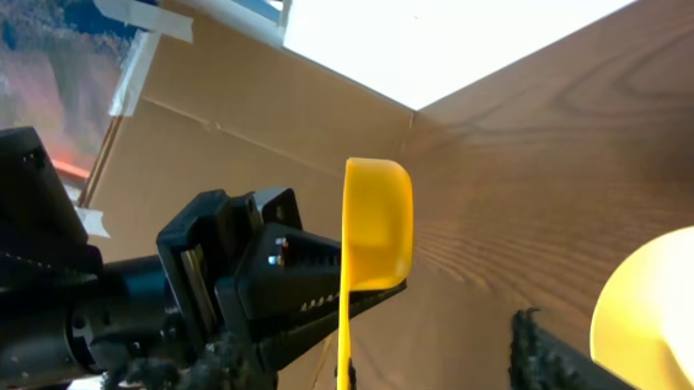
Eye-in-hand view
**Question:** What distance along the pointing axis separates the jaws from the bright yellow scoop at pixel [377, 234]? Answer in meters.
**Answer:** 0.073

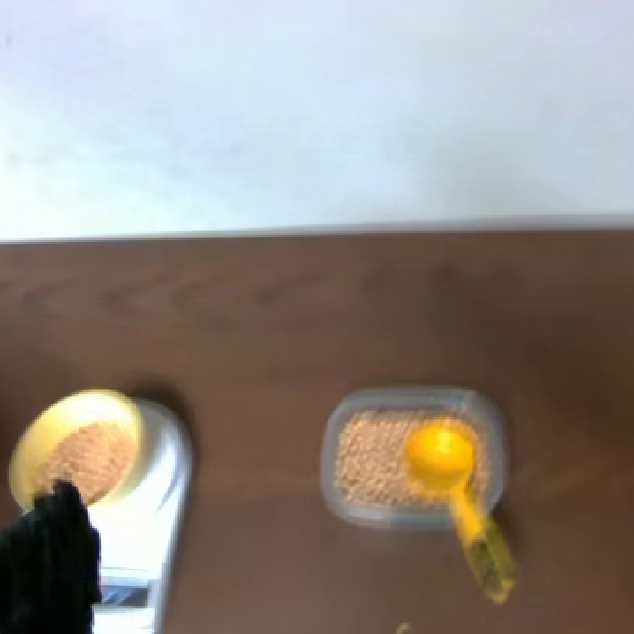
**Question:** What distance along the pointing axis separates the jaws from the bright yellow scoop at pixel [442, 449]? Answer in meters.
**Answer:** 0.356

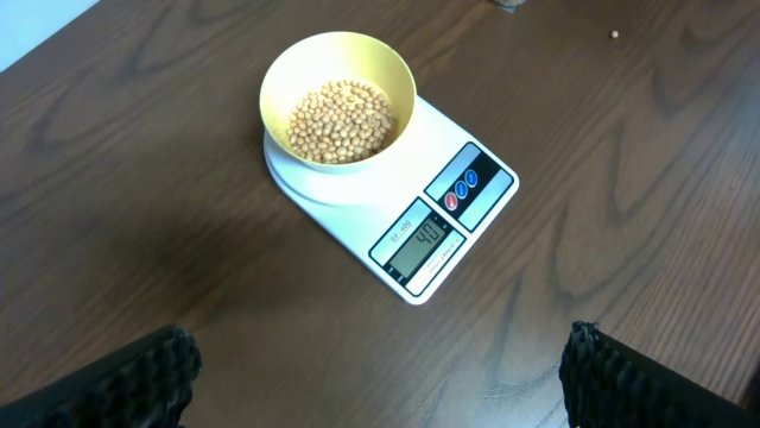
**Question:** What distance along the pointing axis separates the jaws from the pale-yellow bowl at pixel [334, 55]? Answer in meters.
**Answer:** 0.280

